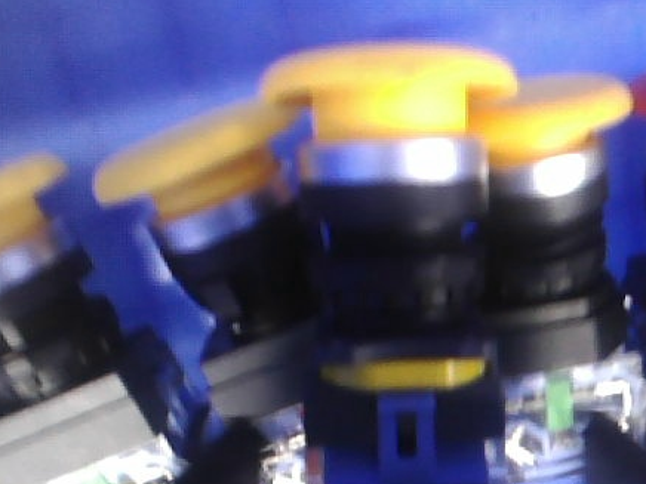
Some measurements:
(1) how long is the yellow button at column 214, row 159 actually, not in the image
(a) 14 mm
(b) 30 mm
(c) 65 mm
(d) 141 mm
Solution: b
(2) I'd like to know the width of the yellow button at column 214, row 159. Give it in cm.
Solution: 1.4 cm
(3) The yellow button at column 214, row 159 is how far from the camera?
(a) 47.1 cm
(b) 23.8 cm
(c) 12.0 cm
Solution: c
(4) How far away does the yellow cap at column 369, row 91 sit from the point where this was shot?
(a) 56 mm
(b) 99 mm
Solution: b
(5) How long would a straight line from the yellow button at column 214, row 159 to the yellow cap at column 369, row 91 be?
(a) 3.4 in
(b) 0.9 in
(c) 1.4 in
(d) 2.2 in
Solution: c
